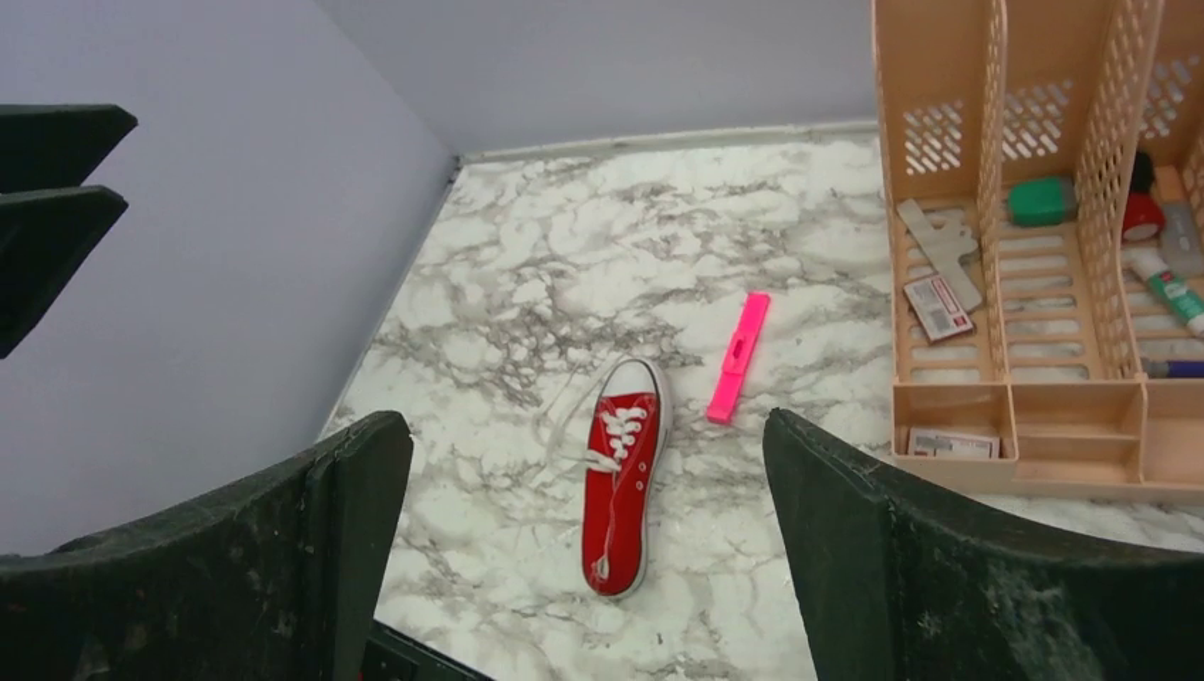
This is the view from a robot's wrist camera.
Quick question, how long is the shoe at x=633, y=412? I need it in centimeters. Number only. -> 24.9
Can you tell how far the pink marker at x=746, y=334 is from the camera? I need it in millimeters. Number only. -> 676
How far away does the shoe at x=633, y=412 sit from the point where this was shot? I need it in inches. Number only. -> 25.7
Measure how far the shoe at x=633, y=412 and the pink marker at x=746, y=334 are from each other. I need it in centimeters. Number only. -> 15.1
